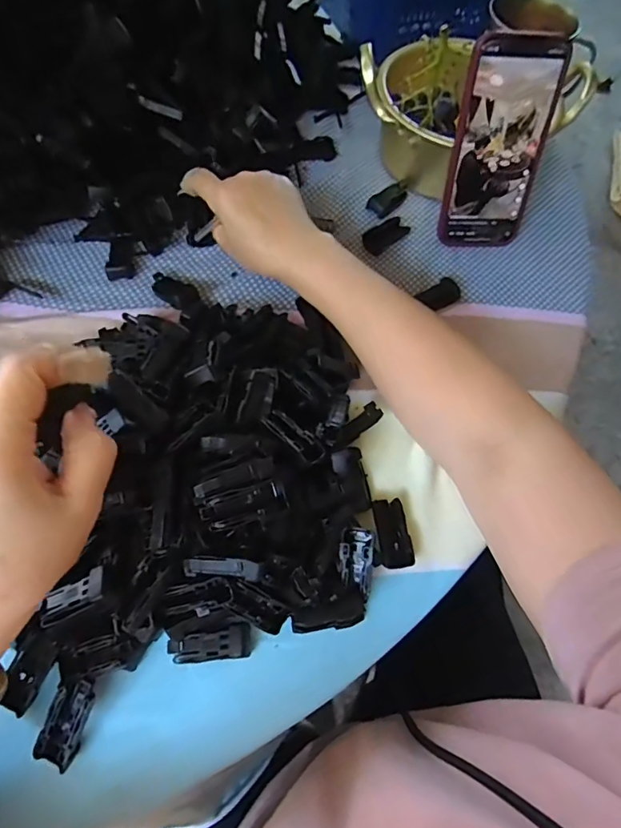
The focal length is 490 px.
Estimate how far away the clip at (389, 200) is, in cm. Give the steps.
Edge pixels: (369, 212), (406, 185)
True size across the line of sight: about 4.4 cm
Apparent size = sqrt((406 - 369)^2 + (212 - 185)^2) = 46 px
Depth = focal length * true size / apparent size = 490 * 4.4 / 46 = 46.9 cm
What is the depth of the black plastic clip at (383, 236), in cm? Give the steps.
Edge pixels: (364, 249), (401, 222)
True size across the line of sight: about 4.2 cm
Apparent size = sqrt((401 - 364)^2 + (249 - 222)^2) = 46 px
Depth = focal length * true size / apparent size = 490 * 4.2 / 46 = 44.7 cm
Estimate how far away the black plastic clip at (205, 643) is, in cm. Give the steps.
Edge pixels: (167, 648), (253, 638)
True size across the line of sight: about 5.2 cm
Apparent size = sqrt((253 - 167)^2 + (648 - 638)^2) = 87 px
Depth = focal length * true size / apparent size = 490 * 5.2 / 87 = 29.3 cm
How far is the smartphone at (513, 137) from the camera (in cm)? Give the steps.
Edge pixels: (528, 33), (471, 246)
True size across the line of sight: about 18.8 cm
Apparent size = sqrt((528 - 471)^2 + (246 - 33)^2) = 220 px
Depth = focal length * true size / apparent size = 490 * 18.8 / 220 = 41.9 cm
